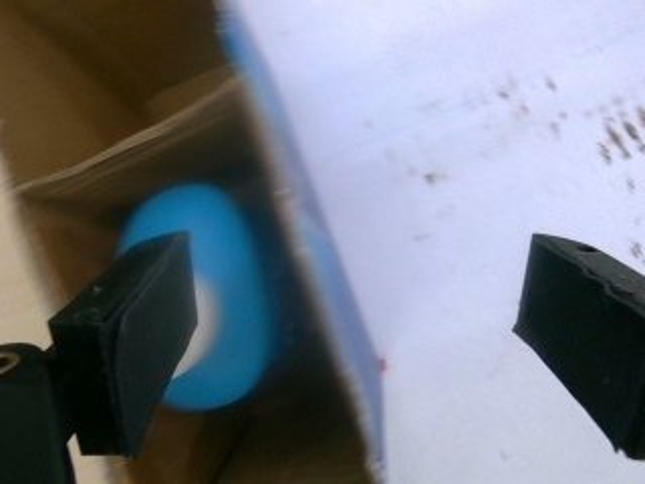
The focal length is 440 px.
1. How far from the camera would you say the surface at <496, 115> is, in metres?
0.305 metres
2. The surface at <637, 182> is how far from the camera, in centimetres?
29.5 centimetres
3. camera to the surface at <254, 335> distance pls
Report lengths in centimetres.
16.8 centimetres
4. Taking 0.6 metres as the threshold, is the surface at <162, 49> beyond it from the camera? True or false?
false
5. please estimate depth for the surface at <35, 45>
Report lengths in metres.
0.204 metres
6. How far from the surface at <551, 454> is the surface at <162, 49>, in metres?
0.372 metres
